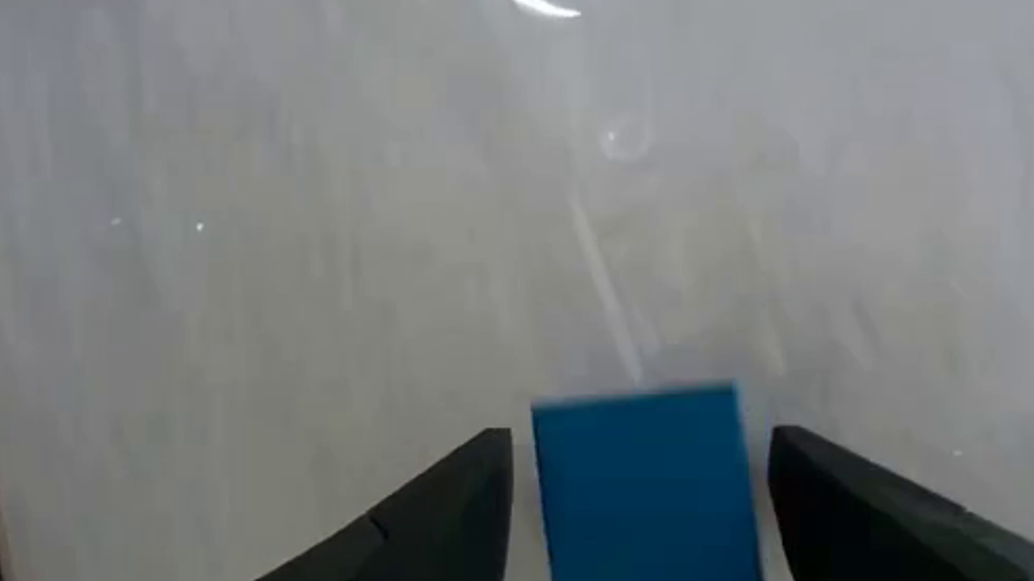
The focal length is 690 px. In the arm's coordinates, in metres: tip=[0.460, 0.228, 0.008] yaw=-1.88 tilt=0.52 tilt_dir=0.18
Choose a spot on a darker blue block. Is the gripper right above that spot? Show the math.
Darker blue block: pixel (649, 531)
Spot straight below the gripper: (657, 467)
Error right in the picture: about 0.002 m
Error up in the picture: about -0.007 m
Picture right, in the arm's axes = (cos(yaw), sin(yaw)) = (cos(-1.88), sin(-1.88)) = (-0.304, -0.953)
Picture up, in the arm's axes = (-sin(yaw), cos(yaw)) = (0.953, -0.304)
Move = error right * picture right + error up * picture up = 0.002 * (-0.304, -0.953) + (-0.007) * (0.953, -0.304) = (-0.007, 0.000) m
New position = tip + move = (0.460, 0.228) + (-0.007, 0.000) = (0.453, 0.228) m
Length of the move = sqrt((-0.007)^2 + 0.000^2) = 0.007 m
Lined up (within 0.02 m)? 0.007 < 0.02, so yes
